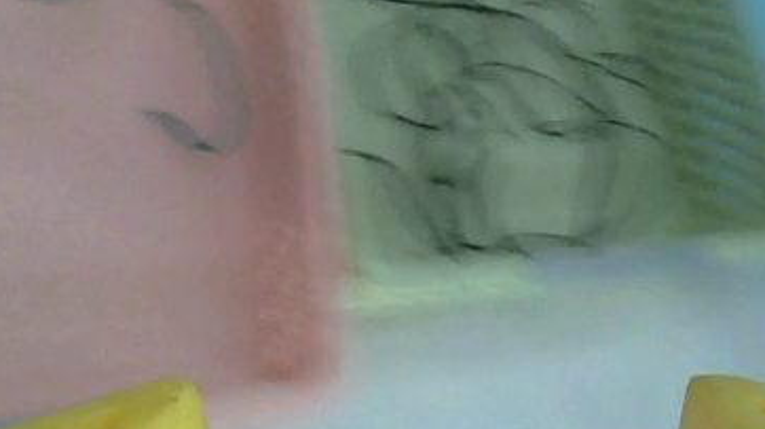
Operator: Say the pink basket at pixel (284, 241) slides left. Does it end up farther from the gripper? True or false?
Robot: true
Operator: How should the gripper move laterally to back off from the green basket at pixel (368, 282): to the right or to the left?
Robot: right
